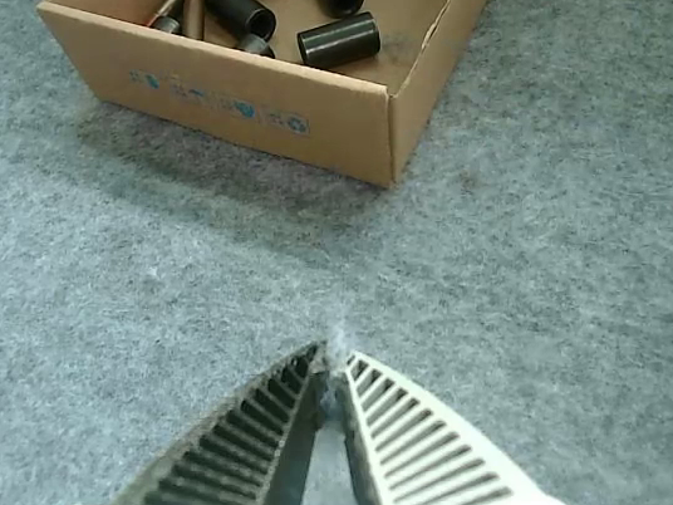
For the cardboard box at (263,94) versus the spot at pixel (33,4), the deeper object is the spot at pixel (33,4).
The estimated depth of the spot at pixel (37,480) from the camera is 184mm.
The spot at pixel (55,152) sits 257mm from the camera.
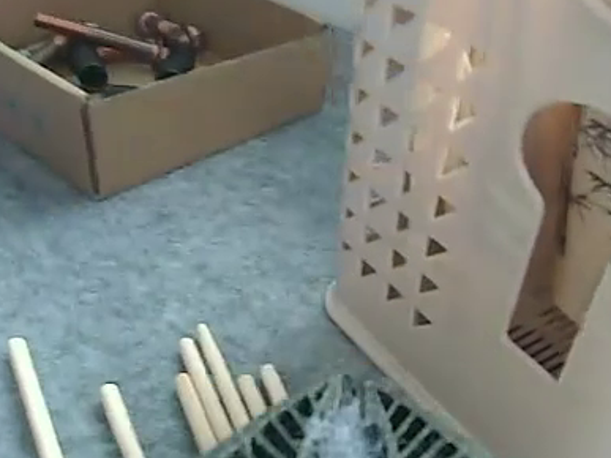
For the spot at pixel (577,266) versus the chopsticks at (201,411), the deeper object is the chopsticks at (201,411).
The estimated depth of the spot at pixel (422,240) from the camera is 224mm.
The basket at (509,198) sits 186mm from the camera.
